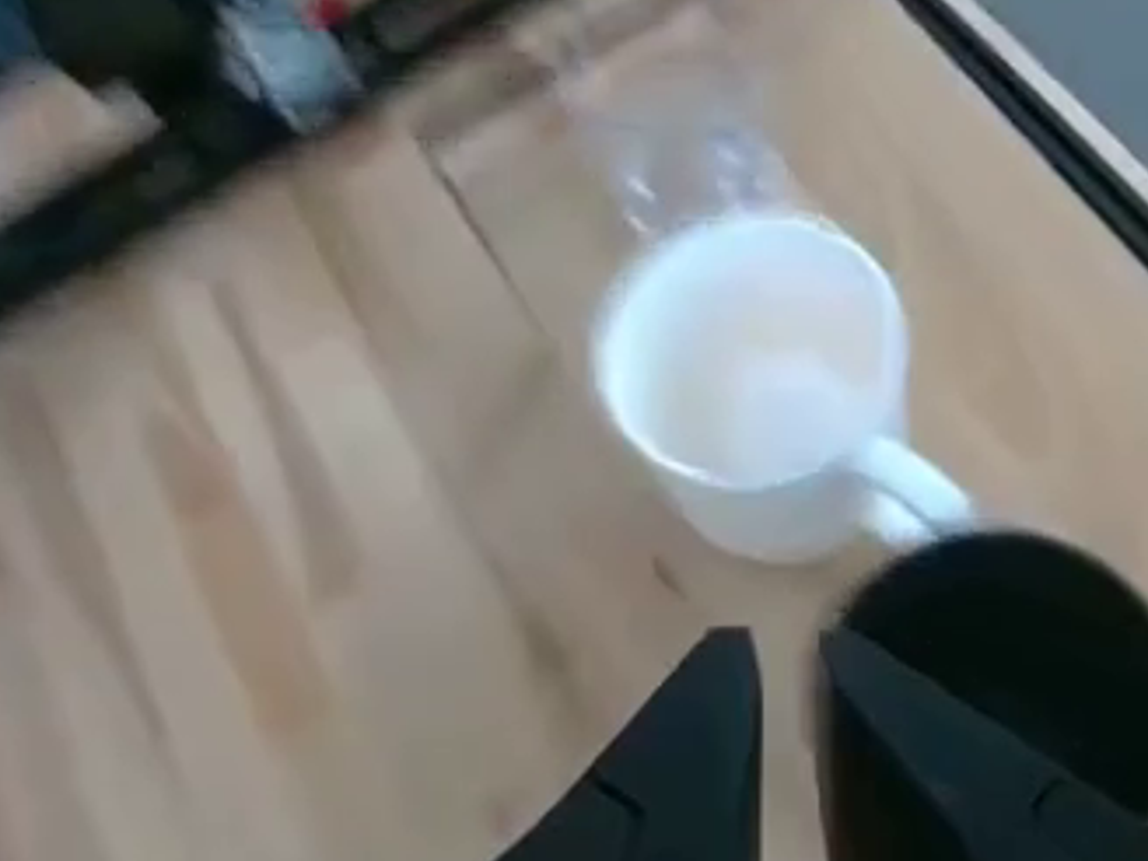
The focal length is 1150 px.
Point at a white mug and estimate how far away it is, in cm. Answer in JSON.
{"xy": [750, 344], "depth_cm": 36.8}
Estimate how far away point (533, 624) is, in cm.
56.2
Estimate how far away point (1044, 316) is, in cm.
54.7
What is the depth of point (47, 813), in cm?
57.4
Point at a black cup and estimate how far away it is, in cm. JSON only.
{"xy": [999, 610], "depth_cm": 25.9}
